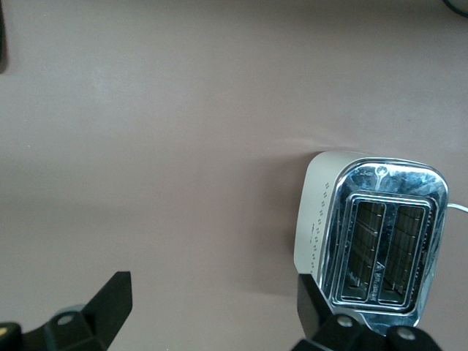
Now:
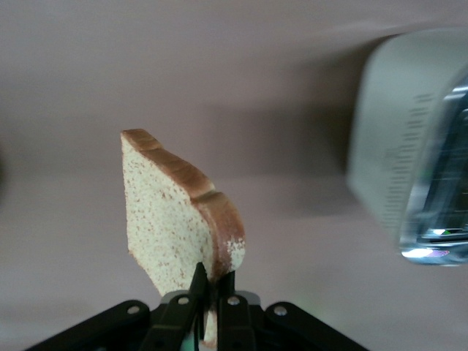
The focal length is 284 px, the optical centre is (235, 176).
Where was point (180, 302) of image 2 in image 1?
on the gripper
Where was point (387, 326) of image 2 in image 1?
out of view
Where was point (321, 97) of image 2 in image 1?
[274, 186]
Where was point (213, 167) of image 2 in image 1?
[183, 227]
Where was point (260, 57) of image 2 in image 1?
[232, 150]
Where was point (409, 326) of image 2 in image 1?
out of view
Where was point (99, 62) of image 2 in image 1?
[118, 133]
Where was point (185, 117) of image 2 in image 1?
[169, 182]
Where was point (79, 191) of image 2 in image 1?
[67, 228]
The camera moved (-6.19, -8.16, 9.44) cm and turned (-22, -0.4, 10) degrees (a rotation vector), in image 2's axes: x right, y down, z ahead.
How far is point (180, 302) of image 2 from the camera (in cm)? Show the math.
In image 1: it moves with the camera, so can't triangulate
Depth ≈ 11.6 cm
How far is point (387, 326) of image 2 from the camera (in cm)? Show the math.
In image 1: out of view, so can't triangulate
Depth ≈ 71.6 cm
